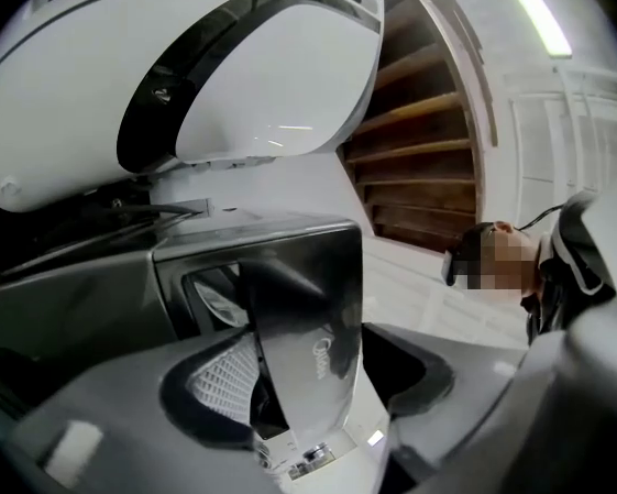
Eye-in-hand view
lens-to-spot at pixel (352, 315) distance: 14 centimeters
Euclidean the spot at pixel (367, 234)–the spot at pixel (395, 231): 35 centimeters
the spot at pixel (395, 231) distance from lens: 191 centimeters
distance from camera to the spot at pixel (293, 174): 145 centimeters
